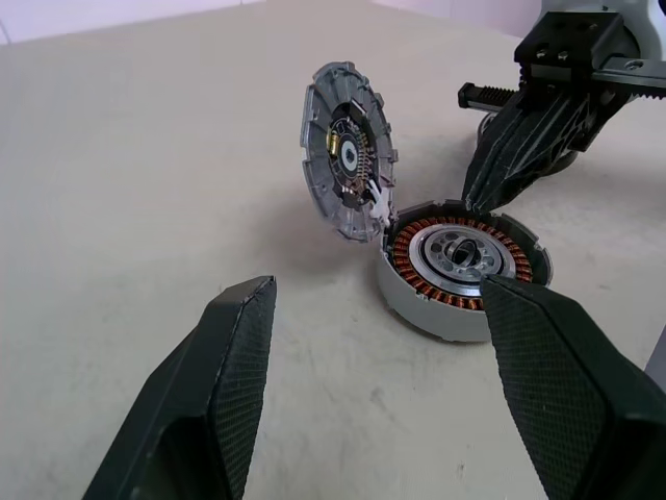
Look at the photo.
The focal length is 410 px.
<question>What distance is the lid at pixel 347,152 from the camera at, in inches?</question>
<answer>6.6</answer>
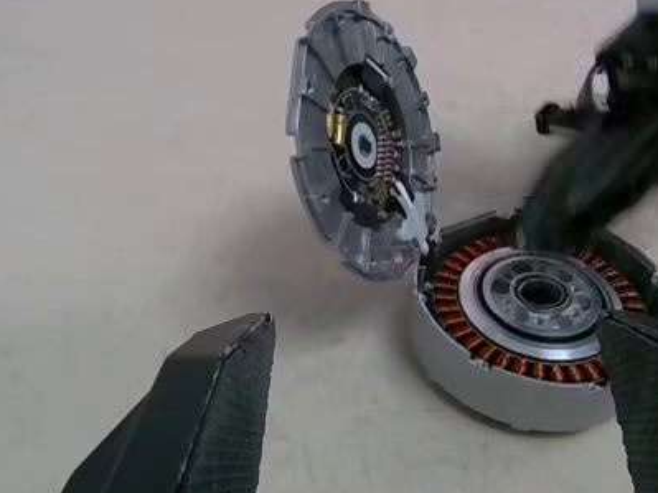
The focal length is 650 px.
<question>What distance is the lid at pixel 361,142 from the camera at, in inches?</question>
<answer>7.2</answer>
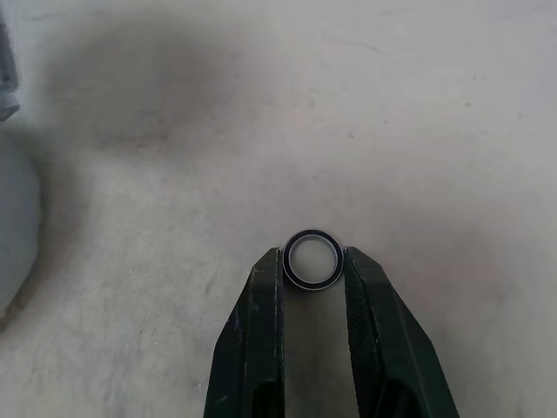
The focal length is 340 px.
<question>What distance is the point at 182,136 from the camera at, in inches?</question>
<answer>4.9</answer>
